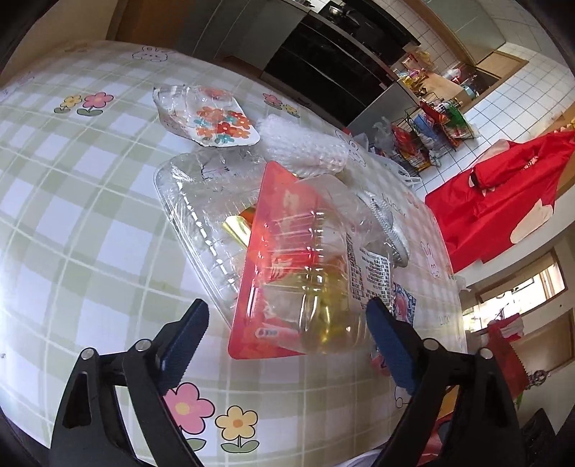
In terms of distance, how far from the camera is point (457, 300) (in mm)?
488

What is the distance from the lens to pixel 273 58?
140.5 cm

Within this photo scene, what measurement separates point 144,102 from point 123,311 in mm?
234

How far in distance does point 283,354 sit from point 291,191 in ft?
0.331

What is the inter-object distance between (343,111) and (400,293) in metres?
1.932

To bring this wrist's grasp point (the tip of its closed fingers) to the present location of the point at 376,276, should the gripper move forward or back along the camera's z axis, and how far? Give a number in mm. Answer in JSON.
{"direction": "forward", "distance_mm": 21}

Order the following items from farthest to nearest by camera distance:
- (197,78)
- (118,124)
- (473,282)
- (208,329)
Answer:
(473,282) → (197,78) → (118,124) → (208,329)

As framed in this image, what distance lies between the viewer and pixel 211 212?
0.153m

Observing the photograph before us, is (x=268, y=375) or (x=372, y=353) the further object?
(x=372, y=353)

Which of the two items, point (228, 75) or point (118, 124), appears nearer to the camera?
point (118, 124)

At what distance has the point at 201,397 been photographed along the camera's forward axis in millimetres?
110

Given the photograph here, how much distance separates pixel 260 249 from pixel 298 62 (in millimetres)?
1964

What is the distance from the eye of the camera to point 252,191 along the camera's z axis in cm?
17.4

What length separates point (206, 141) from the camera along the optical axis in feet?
0.593

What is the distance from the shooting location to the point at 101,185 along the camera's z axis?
0.130 meters

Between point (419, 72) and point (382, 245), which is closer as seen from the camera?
point (382, 245)

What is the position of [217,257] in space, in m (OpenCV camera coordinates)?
(-0.049, 0.014, 0.154)

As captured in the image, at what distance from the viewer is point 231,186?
17.1cm

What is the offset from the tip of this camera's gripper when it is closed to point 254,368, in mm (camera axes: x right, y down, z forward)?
(-23, 60, 10)

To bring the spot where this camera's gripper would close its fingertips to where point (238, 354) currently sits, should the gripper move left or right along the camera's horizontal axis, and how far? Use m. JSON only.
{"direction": "left", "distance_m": 0.026}

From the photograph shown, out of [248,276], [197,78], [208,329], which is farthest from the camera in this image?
[197,78]

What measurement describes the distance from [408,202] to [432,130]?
107.0cm

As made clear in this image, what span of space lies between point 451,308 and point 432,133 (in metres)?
1.250

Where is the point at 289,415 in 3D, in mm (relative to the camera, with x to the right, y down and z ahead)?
(3, 139, 133)

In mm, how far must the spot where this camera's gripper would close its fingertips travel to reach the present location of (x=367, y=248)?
71

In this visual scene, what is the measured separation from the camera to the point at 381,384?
0.647 ft

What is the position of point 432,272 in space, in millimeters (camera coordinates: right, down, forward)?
(335, 77, 423)
